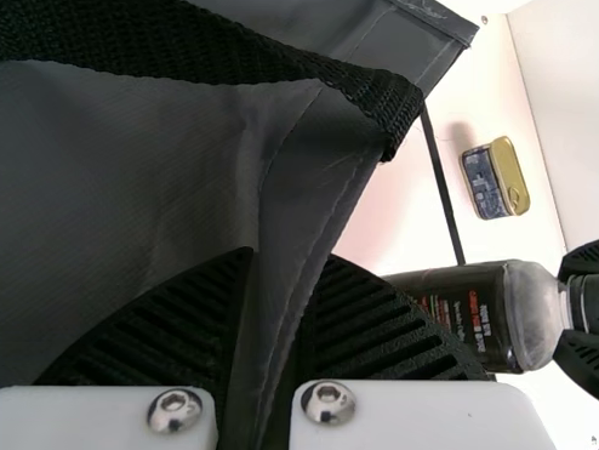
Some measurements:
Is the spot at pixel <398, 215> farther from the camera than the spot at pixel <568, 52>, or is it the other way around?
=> The spot at pixel <568, 52>, it's more distant.
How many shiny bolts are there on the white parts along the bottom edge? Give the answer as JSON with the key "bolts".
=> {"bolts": 2}
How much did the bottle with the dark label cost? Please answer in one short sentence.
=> I can't tell its price from the photo.
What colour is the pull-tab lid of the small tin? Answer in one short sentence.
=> The lid is gold.
